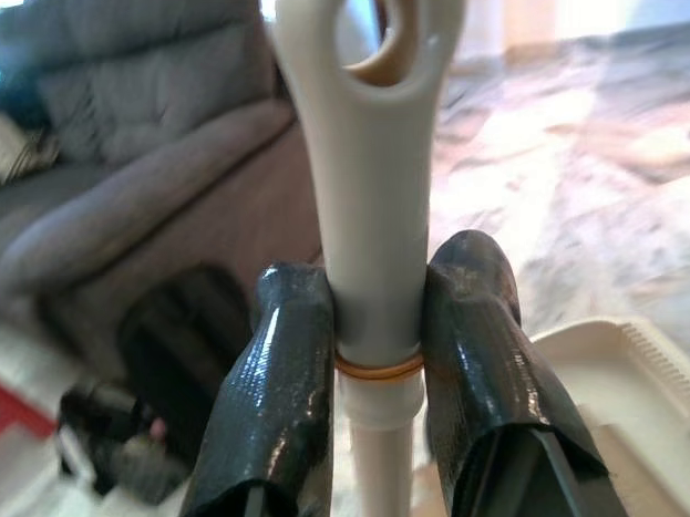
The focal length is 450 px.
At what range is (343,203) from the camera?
7.5 centimetres

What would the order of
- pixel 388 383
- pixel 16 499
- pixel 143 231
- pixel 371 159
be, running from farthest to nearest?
pixel 16 499 → pixel 143 231 → pixel 388 383 → pixel 371 159

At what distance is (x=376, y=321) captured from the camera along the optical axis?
0.292 feet

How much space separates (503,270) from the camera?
0.100 metres

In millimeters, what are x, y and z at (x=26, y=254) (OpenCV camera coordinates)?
(-547, -8, 767)

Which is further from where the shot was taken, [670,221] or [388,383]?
[670,221]

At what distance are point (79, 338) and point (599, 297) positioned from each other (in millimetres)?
1089

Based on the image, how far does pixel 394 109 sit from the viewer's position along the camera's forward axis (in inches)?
2.53

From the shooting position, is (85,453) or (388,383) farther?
(85,453)

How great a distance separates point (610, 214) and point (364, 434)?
131.6 cm

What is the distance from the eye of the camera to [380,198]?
73 millimetres

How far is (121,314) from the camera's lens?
2.632ft

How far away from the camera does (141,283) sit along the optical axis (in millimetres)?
817

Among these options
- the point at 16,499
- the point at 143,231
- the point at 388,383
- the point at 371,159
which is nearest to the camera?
the point at 371,159

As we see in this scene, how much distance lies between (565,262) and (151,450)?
1000 mm

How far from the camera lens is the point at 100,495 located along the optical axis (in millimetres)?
864

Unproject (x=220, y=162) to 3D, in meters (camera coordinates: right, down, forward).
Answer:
(-0.254, -0.196, 0.913)

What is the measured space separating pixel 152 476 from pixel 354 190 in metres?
0.944

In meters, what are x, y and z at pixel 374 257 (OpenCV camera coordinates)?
(0.005, 0.000, 0.080)

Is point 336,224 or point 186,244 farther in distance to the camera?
point 186,244

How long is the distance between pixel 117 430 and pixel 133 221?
0.396 metres

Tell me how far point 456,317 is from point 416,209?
2.0 centimetres

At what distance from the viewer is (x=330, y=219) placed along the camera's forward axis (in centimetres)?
8.0
